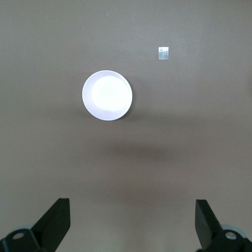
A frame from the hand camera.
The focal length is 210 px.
**Is the small tape scrap at (163,52) sitting left or right of the fingertips?**
right

**How far must I push the gripper forward so the fingertips line up with the small tape scrap at (163,52)? Give it in m.**
0.383

